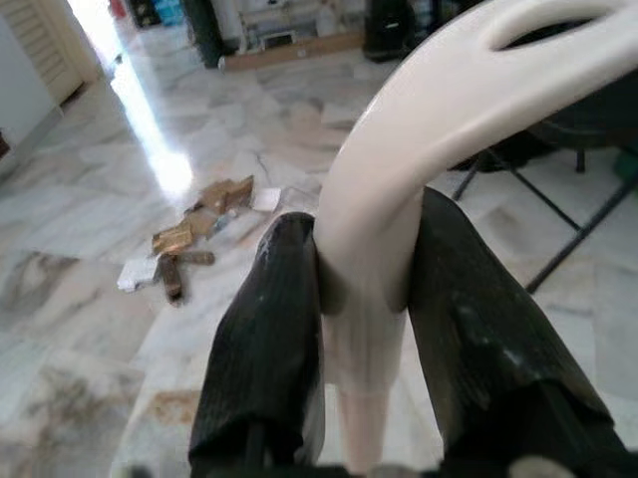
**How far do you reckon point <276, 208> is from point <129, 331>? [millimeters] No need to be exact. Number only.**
605

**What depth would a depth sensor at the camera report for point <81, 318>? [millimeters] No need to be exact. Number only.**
1154

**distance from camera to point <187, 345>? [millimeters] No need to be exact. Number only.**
1027

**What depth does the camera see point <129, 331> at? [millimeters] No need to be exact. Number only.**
1090

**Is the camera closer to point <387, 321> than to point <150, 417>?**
yes

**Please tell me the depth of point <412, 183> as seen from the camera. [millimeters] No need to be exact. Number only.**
61

